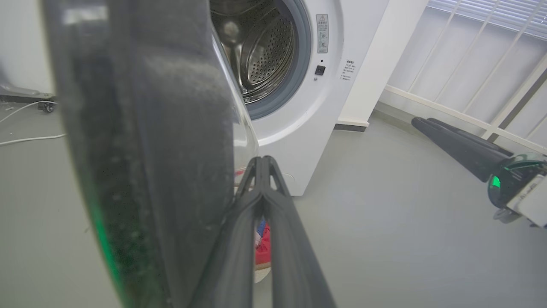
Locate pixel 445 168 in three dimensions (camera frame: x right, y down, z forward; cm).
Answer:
(107.9, 12.4, 126.4)

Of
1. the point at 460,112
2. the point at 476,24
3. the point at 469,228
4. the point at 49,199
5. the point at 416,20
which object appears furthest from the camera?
the point at 460,112

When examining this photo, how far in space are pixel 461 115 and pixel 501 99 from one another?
0.855 ft

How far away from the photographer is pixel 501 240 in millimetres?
847

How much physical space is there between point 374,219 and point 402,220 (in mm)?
137

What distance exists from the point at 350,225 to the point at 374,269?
0.161m

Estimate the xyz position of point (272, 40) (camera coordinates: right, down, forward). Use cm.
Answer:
(0.6, -43.3, 83.7)

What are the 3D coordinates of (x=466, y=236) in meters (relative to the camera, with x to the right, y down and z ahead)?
(0.815, 0.365, 0.833)

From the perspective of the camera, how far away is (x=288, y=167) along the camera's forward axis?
0.683m

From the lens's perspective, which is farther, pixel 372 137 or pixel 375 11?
pixel 372 137

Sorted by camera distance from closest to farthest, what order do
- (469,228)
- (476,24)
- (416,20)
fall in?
(469,228) < (416,20) < (476,24)

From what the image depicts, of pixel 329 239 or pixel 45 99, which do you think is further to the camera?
pixel 45 99

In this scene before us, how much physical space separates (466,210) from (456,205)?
0.049 m

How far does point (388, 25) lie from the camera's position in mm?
1060

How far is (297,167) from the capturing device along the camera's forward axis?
69.0 cm

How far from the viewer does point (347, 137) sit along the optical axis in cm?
133.3

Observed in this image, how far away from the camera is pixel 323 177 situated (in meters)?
0.960

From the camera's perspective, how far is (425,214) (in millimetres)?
893

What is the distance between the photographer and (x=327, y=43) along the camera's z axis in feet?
1.594

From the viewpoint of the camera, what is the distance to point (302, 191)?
776 mm

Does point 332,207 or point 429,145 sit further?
point 429,145

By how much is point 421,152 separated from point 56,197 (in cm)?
183.2

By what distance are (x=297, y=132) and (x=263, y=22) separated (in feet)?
1.574
